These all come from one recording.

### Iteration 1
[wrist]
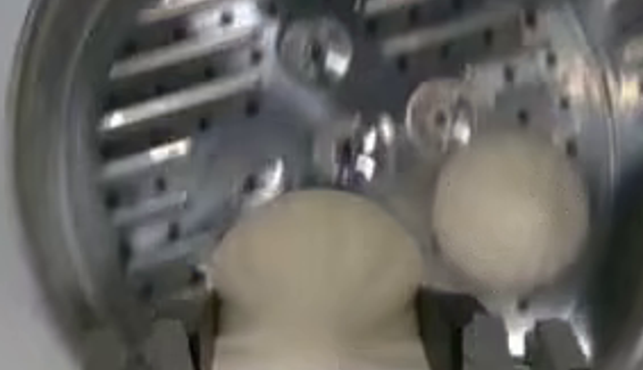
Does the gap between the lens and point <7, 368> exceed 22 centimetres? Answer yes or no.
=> Yes.
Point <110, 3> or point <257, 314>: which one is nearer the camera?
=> Point <257, 314>.
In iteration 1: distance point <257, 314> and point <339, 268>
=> 2.8 centimetres.

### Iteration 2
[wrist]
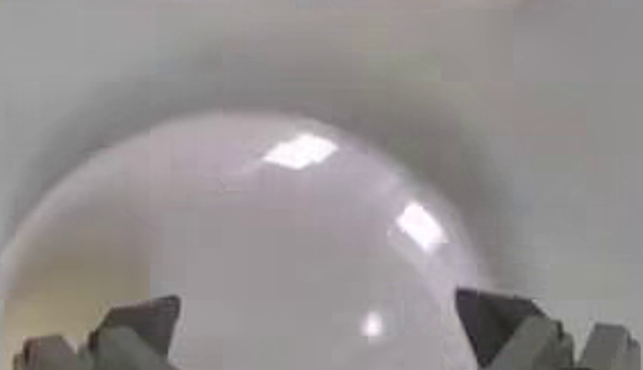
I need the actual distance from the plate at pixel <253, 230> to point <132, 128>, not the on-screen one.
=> 9.5 centimetres.

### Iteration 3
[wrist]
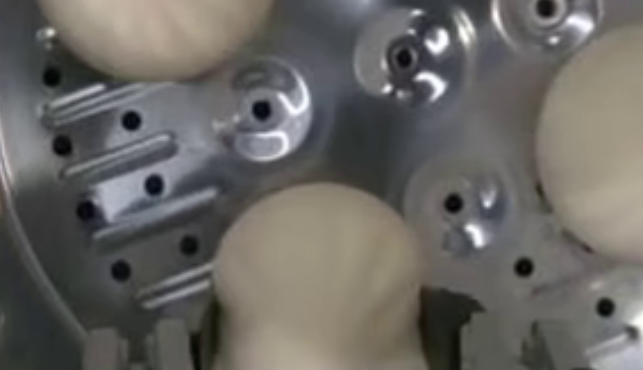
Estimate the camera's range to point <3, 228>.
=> 23.0 centimetres.
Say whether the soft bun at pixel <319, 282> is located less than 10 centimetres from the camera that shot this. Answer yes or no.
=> No.
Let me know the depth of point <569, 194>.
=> 22.9 centimetres.
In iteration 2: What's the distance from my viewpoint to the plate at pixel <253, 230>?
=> 44.7 centimetres.
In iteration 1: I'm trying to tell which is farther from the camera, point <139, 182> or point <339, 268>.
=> Point <139, 182>.

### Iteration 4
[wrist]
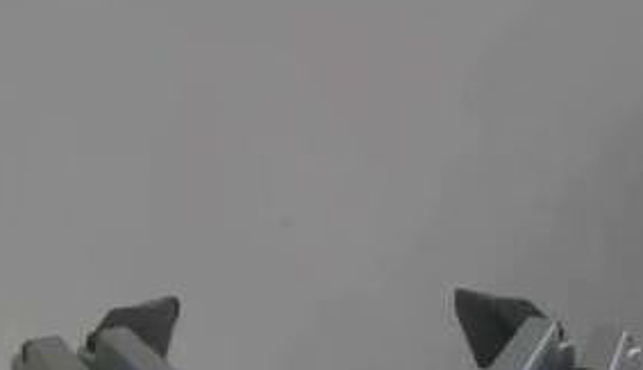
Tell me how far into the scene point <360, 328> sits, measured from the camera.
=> 53.4 centimetres.
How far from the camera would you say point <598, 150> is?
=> 56.0 centimetres.
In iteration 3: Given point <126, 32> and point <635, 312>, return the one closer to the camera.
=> Point <126, 32>.
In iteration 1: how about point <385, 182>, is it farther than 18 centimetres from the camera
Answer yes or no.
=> Yes.
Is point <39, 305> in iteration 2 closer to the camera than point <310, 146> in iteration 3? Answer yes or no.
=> No.
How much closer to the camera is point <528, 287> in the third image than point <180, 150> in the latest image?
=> 23.8 centimetres.
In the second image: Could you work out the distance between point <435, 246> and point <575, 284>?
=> 9.3 centimetres.
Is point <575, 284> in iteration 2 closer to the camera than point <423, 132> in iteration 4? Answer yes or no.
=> Yes.
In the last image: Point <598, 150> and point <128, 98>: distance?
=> 34.3 centimetres.
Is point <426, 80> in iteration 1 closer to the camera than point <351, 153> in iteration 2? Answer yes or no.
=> Yes.
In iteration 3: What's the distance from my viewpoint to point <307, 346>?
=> 22.2 centimetres.
